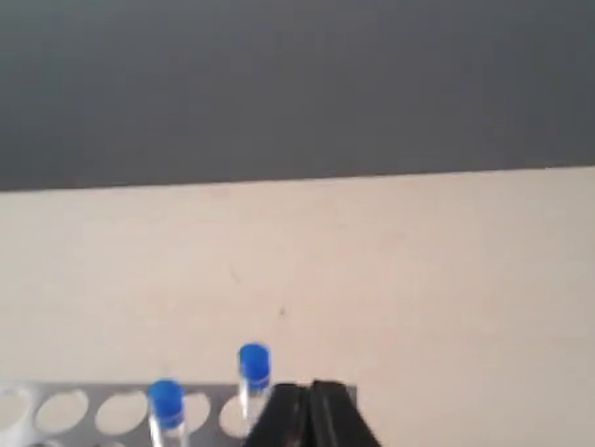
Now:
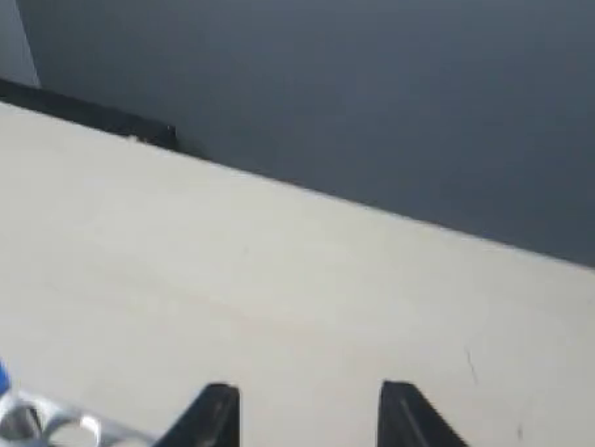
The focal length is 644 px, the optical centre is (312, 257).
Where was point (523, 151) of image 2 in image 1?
[278, 120]
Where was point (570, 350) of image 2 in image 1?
[318, 241]
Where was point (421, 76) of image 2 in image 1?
[166, 78]
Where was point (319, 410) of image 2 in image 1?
[99, 355]
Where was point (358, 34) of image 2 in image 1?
[95, 54]
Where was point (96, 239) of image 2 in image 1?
out of view
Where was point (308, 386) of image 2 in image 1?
[86, 339]
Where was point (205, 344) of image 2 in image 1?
out of view
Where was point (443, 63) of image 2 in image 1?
[181, 60]
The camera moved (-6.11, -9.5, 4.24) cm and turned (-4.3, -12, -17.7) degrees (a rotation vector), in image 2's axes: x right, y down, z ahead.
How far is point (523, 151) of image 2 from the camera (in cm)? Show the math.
In image 1: (278, 120)
Lens distortion: small
Corrected for the turn = (278, 120) rotated by (4.3, 12, 17.7) degrees = (465, 83)
Shift in y = 83 - 151 = -68 px
Pixels from centre = 83 - 257 = -174 px
Depth = (focal length * move down - pixels from centre * move ahead) / shift = (644 * (-9.5) - (-174) * 4.24) / (-68) = (-6118 - (-737.76)) / (-68) = -5380.24 / (-68) = 79.1 cm
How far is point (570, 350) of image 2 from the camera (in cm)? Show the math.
In image 1: (318, 241)
Lens distortion: small
Corrected for the turn = (318, 241) rotated by (4.3, 12, 17.7) degrees = (466, 216)
Shift in y = 216 - 350 = -134 px
Pixels from centre = 216 - 257 = -41 px
Depth = (focal length * move down - pixels from centre * move ahead) / shift = (644 * (-9.5) - (-41) * 4.24) / (-134) = (-6118 - (-173.84)) / (-134) = -5944.16 / (-134) = 44.4 cm
